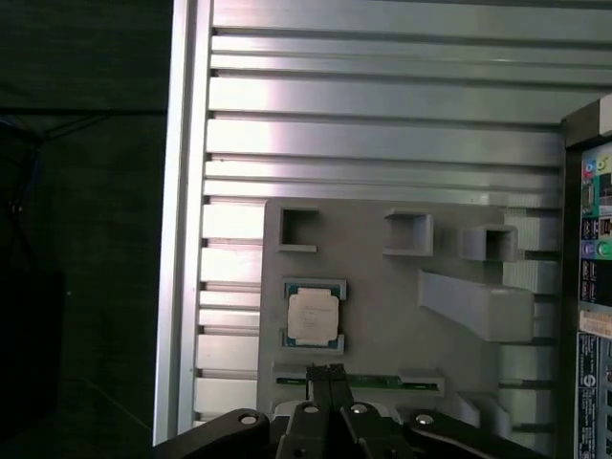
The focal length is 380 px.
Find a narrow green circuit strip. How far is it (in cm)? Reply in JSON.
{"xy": [378, 382], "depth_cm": 32.7}
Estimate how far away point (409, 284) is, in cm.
34.1
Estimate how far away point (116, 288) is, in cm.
119.2
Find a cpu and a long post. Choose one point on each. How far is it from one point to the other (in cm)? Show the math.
Cpu: pixel (313, 316), depth ≈ 32.8 cm
Long post: pixel (475, 304), depth ≈ 21.4 cm
Offset in the image plane ≈ 9.5 cm
Depth offset = 32.8 - 21.4 = 11.4 cm
Total distance = √(offset in the image plane² + depth offset²) = √(9.5² + 11.4²) = 14.8 cm
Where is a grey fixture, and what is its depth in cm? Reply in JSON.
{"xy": [382, 297], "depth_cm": 34.1}
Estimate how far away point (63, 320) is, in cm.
118.9
